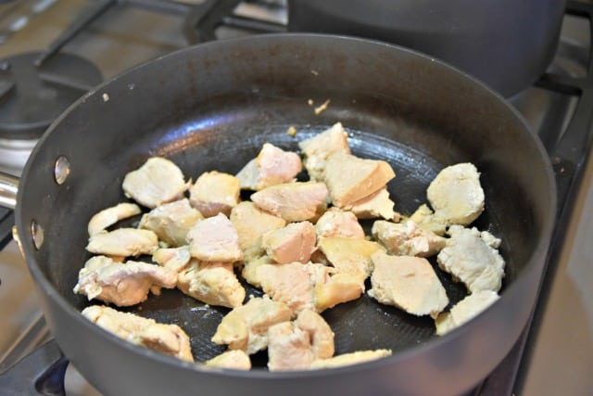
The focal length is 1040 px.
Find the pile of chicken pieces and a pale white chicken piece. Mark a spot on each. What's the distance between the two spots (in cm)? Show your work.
Pile of chicken pieces: pixel (285, 252), depth ~ 54.9 cm
Pale white chicken piece: pixel (142, 331), depth ~ 51.0 cm
Difference across the image ~ 7.9 cm
Depth difference = 54.9 - 51.0 = 3.9 cm
Total distance = sqrt(difference across the image**2 + depth difference**2) = sqrt(7.9**2 + 3.9**2) = 8.8 cm
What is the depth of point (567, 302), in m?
0.542
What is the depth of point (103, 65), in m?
0.712
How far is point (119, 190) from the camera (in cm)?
61.5
